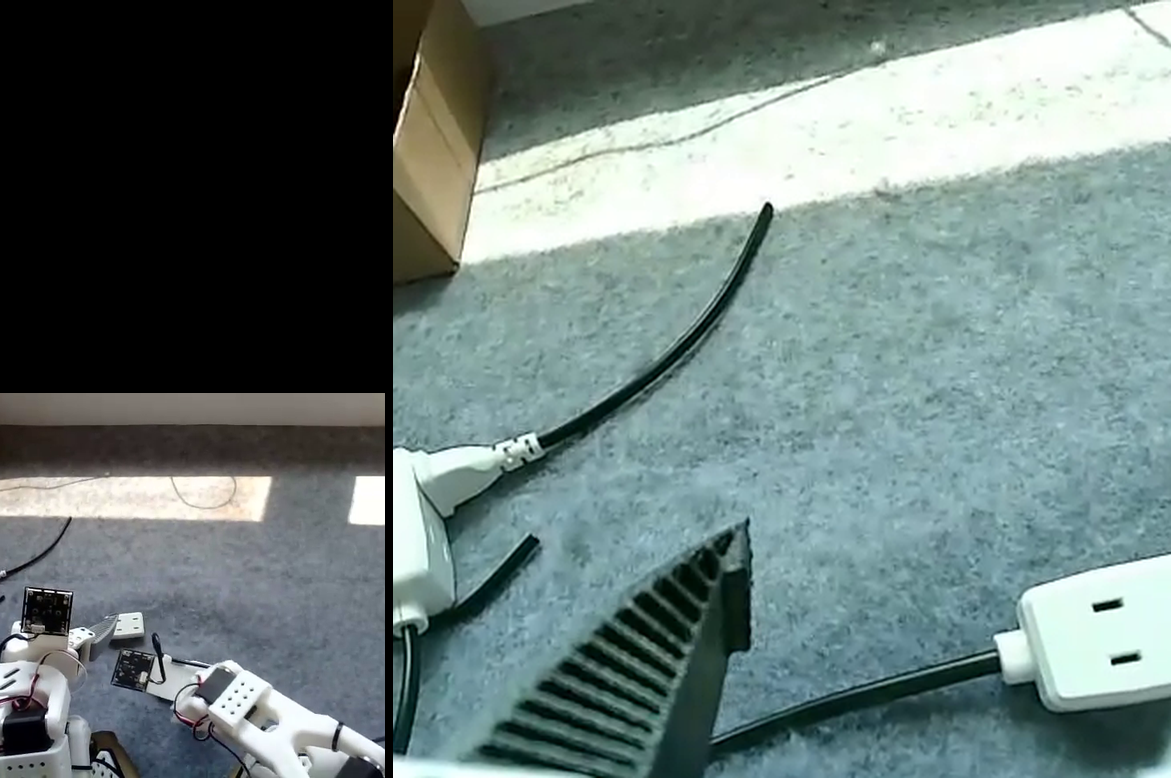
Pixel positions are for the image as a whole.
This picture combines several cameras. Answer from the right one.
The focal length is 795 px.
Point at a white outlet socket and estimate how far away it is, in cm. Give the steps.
Position in the image: (1122, 625)
Opposite edges: (1109, 567), (1136, 702)
Span in pixels = sqrt((1136 - 1109)**2 + (702 - 567)**2) = 138 px
Physical span ~ 3.0 cm
Distance = focal length * physical span / span in pixels = 795 * 3.0 / 138 = 17.3 cm
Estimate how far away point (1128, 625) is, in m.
0.180
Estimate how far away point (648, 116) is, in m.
0.355
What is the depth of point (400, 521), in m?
0.235
